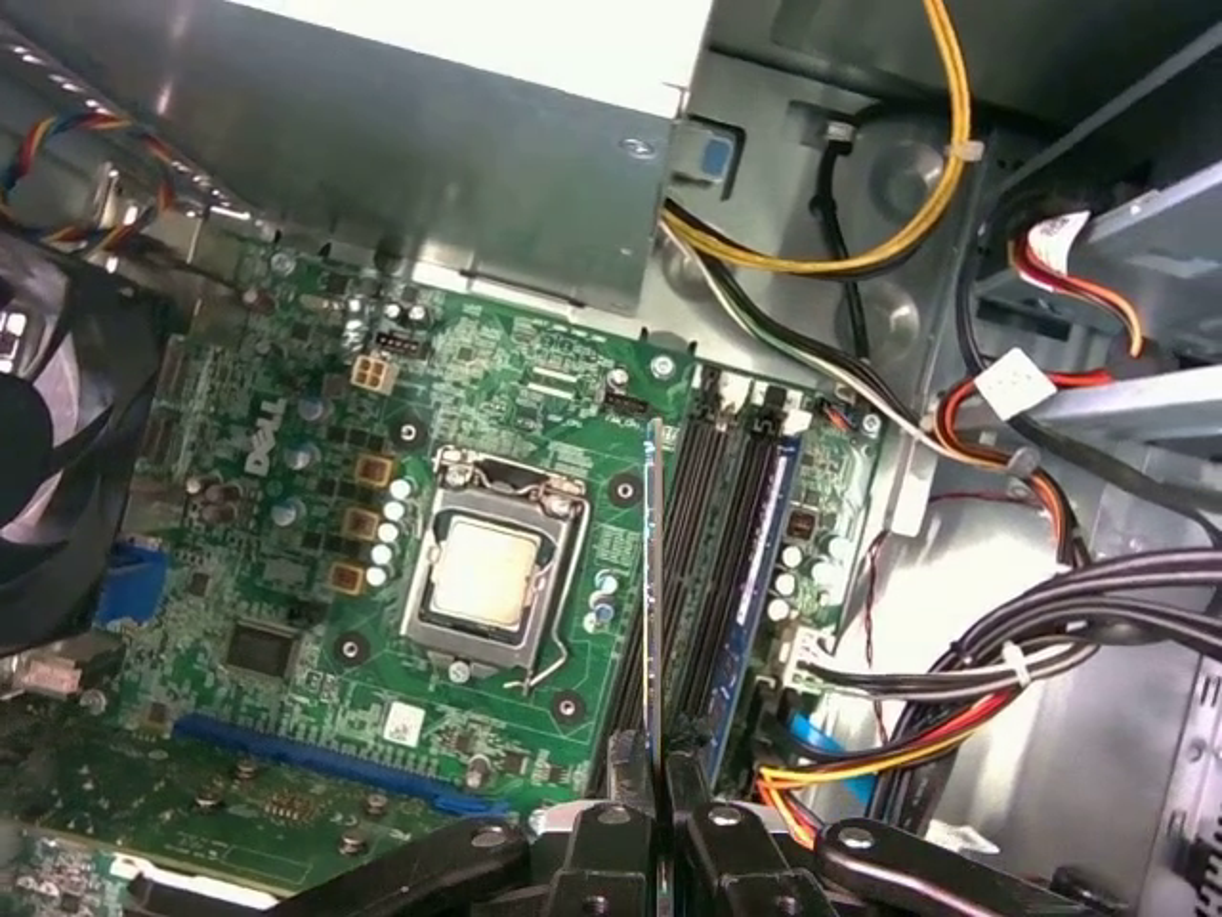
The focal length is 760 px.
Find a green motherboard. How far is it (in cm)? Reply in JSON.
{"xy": [388, 486], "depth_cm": 25.2}
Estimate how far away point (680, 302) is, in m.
0.27
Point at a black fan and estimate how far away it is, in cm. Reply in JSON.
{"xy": [83, 335], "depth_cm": 18.2}
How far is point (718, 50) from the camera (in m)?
0.27
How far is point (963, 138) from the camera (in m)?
0.19
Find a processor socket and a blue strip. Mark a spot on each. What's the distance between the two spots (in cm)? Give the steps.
Processor socket: at (506, 524), depth ≈ 24.9 cm
Blue strip: at (201, 726), depth ≈ 24.4 cm
Gap in the image plane ≈ 11.9 cm
Depth gap = 24.9 - 24.4 = 0.5 cm
Total distance = √(gap in the image plane² + depth gap²) = √(11.9² + 0.5²) = 11.9 cm
